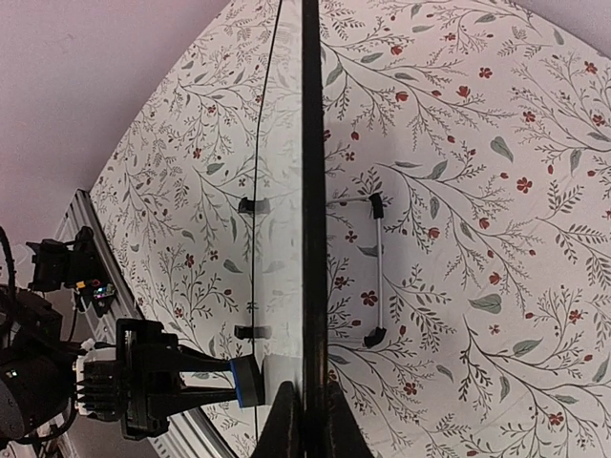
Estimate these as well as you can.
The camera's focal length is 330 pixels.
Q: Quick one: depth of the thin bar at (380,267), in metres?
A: 0.328 metres.
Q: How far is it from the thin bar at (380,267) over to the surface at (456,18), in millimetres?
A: 339 millimetres.
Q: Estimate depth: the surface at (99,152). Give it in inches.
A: 24.5 inches.
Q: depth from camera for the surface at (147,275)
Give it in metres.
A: 0.469 metres.
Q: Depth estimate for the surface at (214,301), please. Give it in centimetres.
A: 40.6 centimetres.
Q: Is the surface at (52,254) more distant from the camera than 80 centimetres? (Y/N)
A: N.
